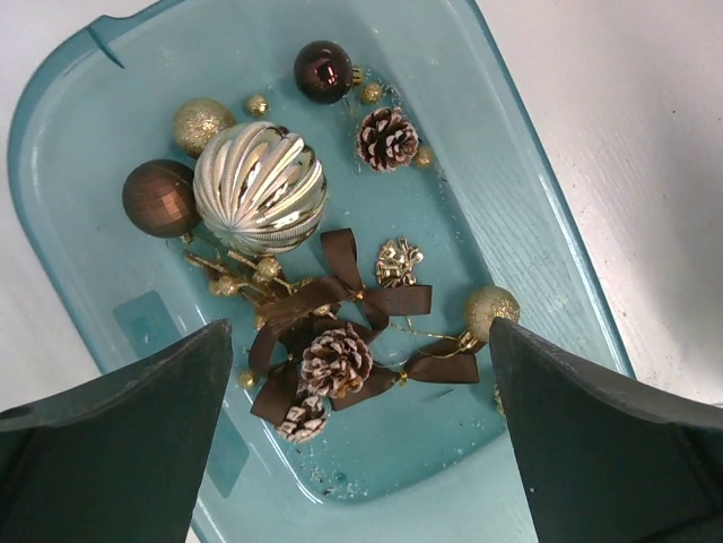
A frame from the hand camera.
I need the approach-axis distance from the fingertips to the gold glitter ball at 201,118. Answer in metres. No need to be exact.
Something like 0.15 m.
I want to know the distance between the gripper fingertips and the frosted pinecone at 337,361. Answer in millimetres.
Estimated at 131 mm.
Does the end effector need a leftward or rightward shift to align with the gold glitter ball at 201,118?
Pretty sure it's left.
